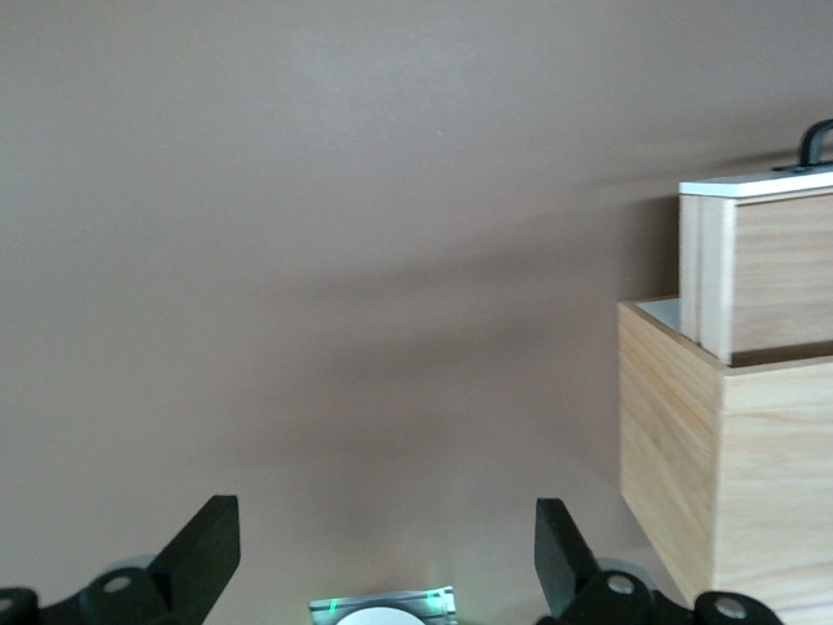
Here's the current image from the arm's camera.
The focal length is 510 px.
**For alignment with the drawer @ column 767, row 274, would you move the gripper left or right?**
Right.

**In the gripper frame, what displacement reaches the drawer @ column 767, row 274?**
29.5 cm right, 7.6 cm up and 25.5 cm forward.

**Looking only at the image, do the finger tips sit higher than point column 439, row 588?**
Yes.

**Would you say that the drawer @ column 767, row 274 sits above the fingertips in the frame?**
Yes.

